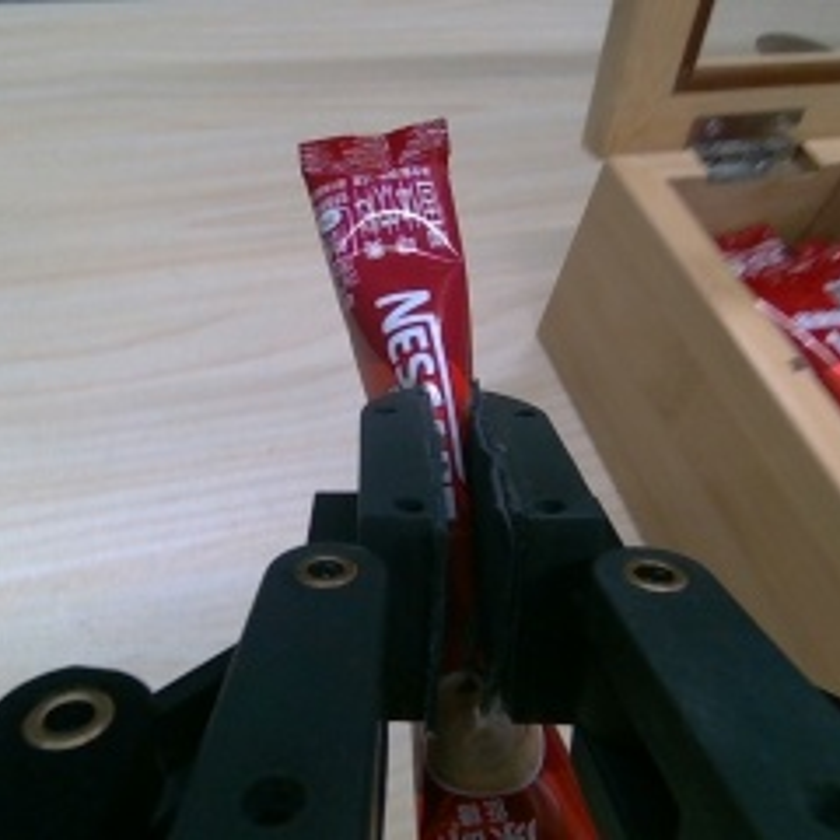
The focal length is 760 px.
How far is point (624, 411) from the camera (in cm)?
22.5
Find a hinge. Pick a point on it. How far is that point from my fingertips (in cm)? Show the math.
Where the fingertips would meet: pixel (449, 470), depth ≈ 11.4 cm
Hinge: pixel (743, 145), depth ≈ 22.4 cm
Ahead = object depth − fingertip depth = 22.4 − 11.4 = 11.0 cm
Right of the fingertips ≈ 9.7 cm
Down from the fingertips ≈ -8.9 cm
Straight-line distance = √(ahead² + right² + down²) = √(11.0² + 9.7² + (-8.9)²) = 17.2 cm
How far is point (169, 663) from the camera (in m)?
0.191
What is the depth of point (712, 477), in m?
0.191
